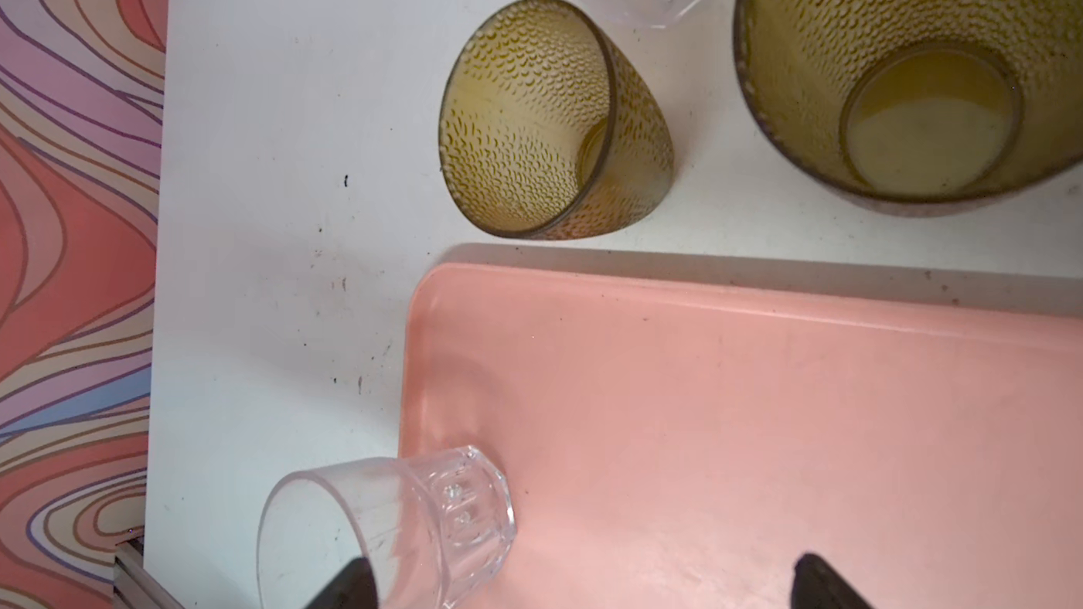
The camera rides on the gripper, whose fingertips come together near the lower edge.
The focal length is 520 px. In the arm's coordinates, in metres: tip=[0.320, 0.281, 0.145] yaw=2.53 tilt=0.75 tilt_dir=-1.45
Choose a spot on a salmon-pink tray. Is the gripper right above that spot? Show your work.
Salmon-pink tray: at (1071, 491)
Spot straight below the gripper: (756, 449)
Error right in the picture ~ 0.093 m
Error up in the picture ~ 0.000 m
Picture right, in the arm's axes = (cos(yaw), sin(yaw)) = (cos(2.53), sin(2.53)) = (-0.819, 0.574)
Picture up, in the arm's axes = (-sin(yaw), cos(yaw)) = (-0.574, -0.819)
Move = error right * picture right + error up * picture up = 0.093 * (-0.819, 0.574) + 0.000 * (-0.574, -0.819) = (-0.076, 0.053) m
Target = tip + move = (0.320, 0.281) + (-0.076, 0.053) = (0.244, 0.334) m
Distance to move = sqrt((-0.076)**2 + 0.053**2) = 0.093 m
Lined up (within 0.02 m)? 0.093 >= 0.02, so no
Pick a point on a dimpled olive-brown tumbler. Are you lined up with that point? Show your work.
Dimpled olive-brown tumbler: at (901, 47)
Spot straight below the gripper: (756, 449)
Error right in the picture ~ 0.053 m
Error up in the picture ~ 0.134 m
Picture right, in the arm's axes = (cos(yaw), sin(yaw)) = (cos(2.53), sin(2.53)) = (-0.819, 0.574)
Picture up, in the arm's axes = (-sin(yaw), cos(yaw)) = (-0.574, -0.819)
Move = error right * picture right + error up * picture up = 0.053 * (-0.819, 0.574) + 0.134 * (-0.574, -0.819) = (-0.120, -0.079) m
Target = tip + move = (0.320, 0.281) + (-0.120, -0.079) = (0.200, 0.202) m
Distance to move = sqrt((-0.120)**2 + (-0.079)**2) = 0.144 m
Lined up (within 0.02 m)? 0.144 >= 0.02, so no
